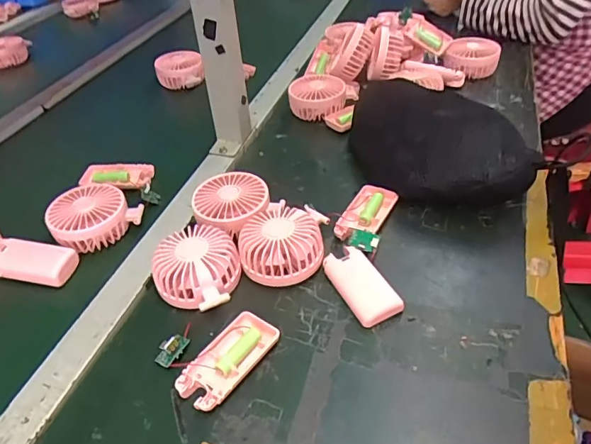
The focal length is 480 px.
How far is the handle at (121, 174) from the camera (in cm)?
64.8
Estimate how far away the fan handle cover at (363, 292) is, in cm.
47.7
